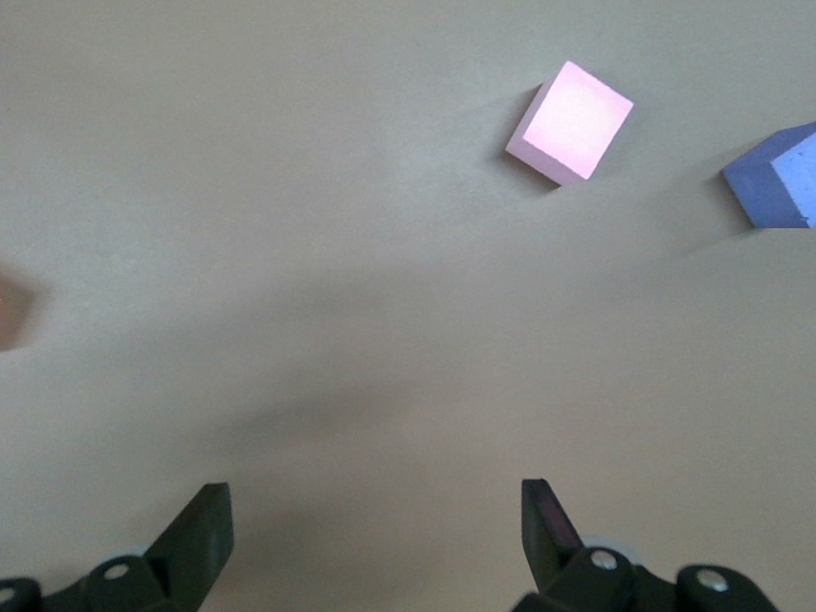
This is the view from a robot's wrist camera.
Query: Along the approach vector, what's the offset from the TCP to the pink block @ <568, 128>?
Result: 21.3 centimeters
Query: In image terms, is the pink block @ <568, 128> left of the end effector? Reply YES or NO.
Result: NO
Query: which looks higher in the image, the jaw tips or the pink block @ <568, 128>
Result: the pink block @ <568, 128>
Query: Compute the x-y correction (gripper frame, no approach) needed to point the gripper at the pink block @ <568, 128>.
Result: right 12.7 centimeters and up 16.7 centimeters
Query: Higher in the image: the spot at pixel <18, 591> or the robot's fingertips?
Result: the robot's fingertips
